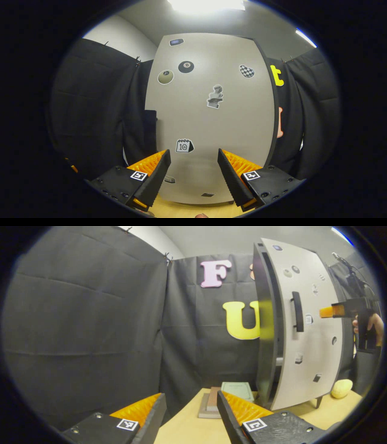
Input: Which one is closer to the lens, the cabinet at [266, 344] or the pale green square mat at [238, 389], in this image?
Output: cabinet
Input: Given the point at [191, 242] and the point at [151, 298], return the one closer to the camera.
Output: point at [151, 298]
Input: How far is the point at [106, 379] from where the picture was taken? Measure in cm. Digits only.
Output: 58.8
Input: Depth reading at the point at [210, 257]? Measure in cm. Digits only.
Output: 109.3
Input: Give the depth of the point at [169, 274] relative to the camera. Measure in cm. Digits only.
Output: 116.3
